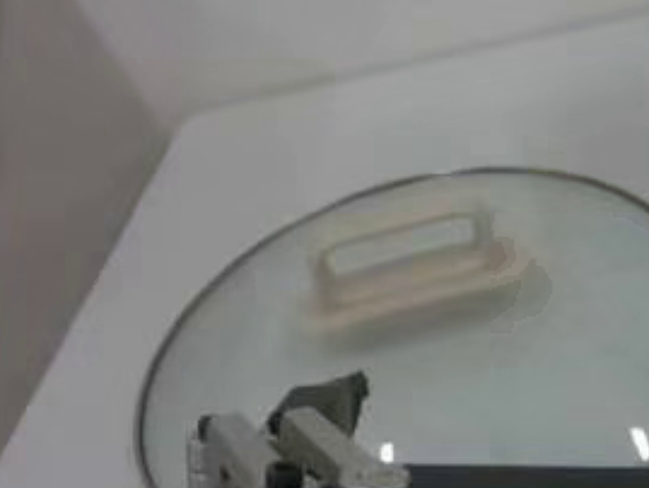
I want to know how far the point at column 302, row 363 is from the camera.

399 mm

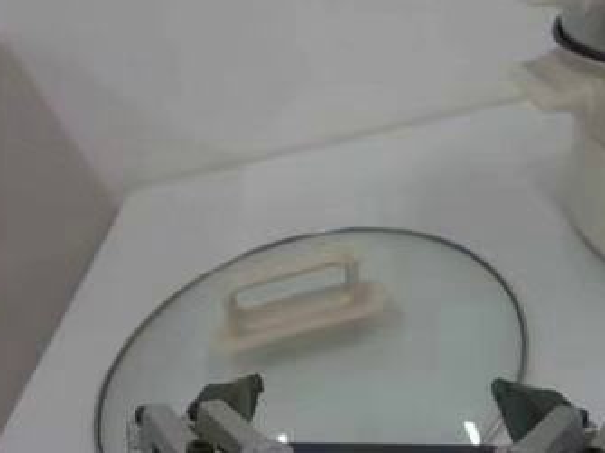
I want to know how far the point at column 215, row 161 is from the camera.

709 mm

